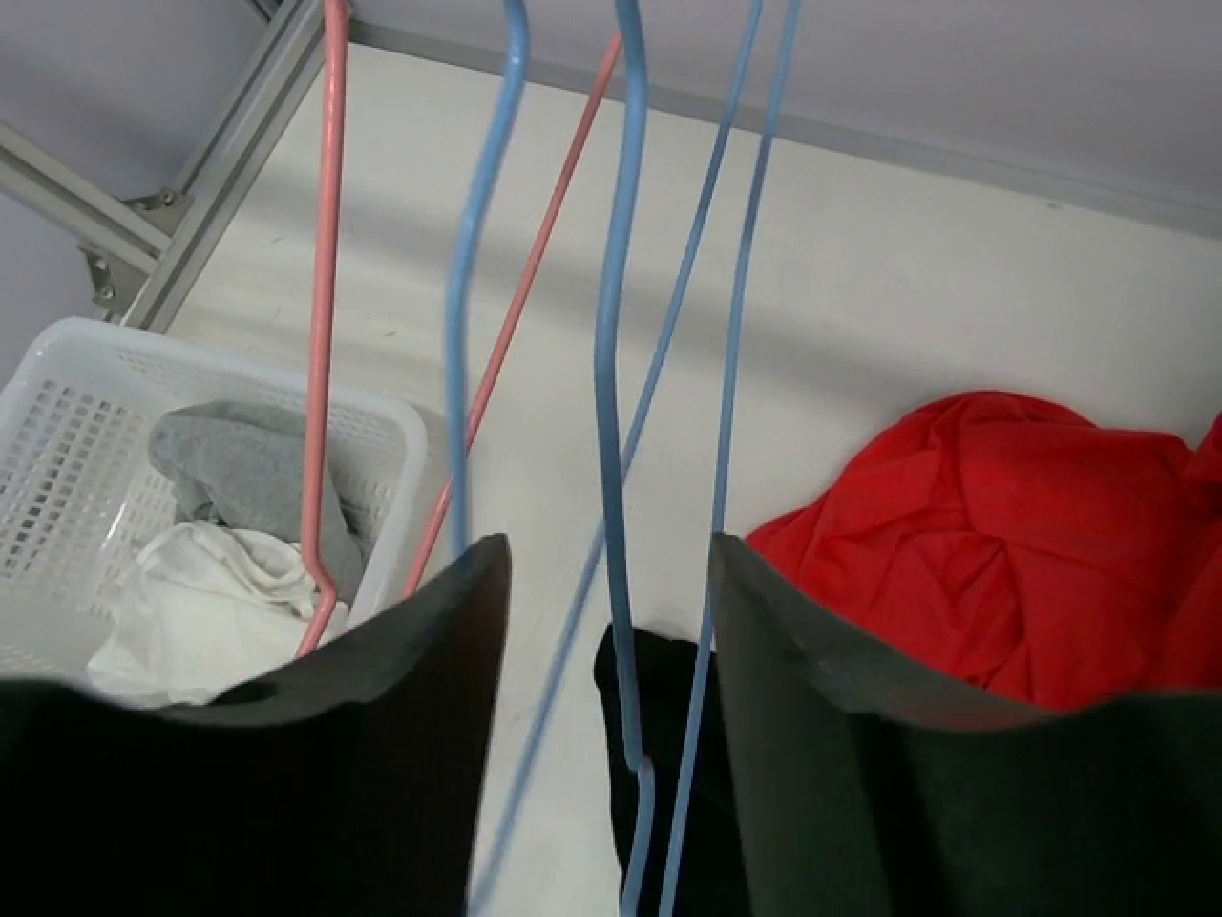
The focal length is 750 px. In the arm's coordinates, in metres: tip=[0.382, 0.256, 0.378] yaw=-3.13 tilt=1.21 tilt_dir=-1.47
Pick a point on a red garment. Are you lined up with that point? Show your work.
Red garment: at (1028, 549)
Where the gripper would land if lowered straight down: (733, 662)
Offset right in the picture ≈ 0.178 m
Offset up in the picture ≈ 0.060 m
Picture right, in the arm's axes = (cos(yaw), sin(yaw)) = (cos(-3.13), sin(-3.13)) = (-1.000, -0.012)
Picture up, in the arm's axes = (-sin(yaw), cos(yaw)) = (0.012, -1.000)
Move = offset right * picture right + offset up * picture up = 0.178 * (-1.000, -0.012) + 0.060 * (0.012, -1.000) = (-0.177, -0.062) m
Goal = tip + move = (0.382, 0.256) + (-0.177, -0.062) = (0.205, 0.194) m
Length of the move = sqrt((-0.177)^2 + (-0.062)^2) = 0.188 m
Lined up (within 0.02 m)? 0.188 >= 0.02, so no
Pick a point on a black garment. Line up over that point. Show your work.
Black garment: at (711, 889)
Where the gripper would land if lowered straight down: (733, 662)
Offset right in the picture ≈ -0.014 m
Offset up in the picture ≈ -0.123 m
Picture right, in the arm's axes = (cos(yaw), sin(yaw)) = (cos(-3.13), sin(-3.13)) = (-1.000, -0.012)
Picture up, in the arm's axes = (-sin(yaw), cos(yaw)) = (0.012, -1.000)
Move = offset right * picture right + offset up * picture up = -0.014 * (-1.000, -0.012) + (-0.123) * (0.012, -1.000) = (0.013, 0.123) m
Goal = tip + move = (0.382, 0.256) + (0.013, 0.123) = (0.395, 0.379) m
Length of the move = sqrt(0.013^2 + 0.123^2) = 0.124 m
Lined up before moving (within 0.02 m)? 0.124 >= 0.02, so no
